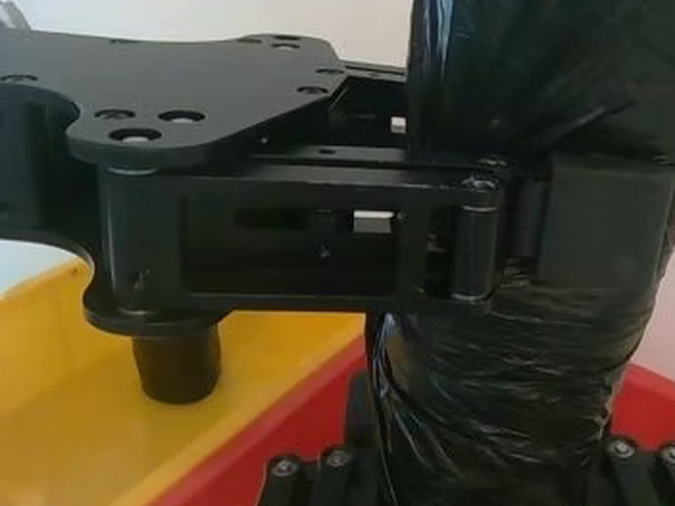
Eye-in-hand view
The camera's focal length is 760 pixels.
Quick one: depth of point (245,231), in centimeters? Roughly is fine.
Depth: 10 cm.
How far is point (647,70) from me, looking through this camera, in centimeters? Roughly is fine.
Approximately 9 cm.
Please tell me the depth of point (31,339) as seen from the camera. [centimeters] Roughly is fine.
45 cm or so.
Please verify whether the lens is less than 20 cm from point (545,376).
Yes.
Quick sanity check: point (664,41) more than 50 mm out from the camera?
Yes.
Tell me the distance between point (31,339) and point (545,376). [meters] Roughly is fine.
Best guess: 0.39 m.
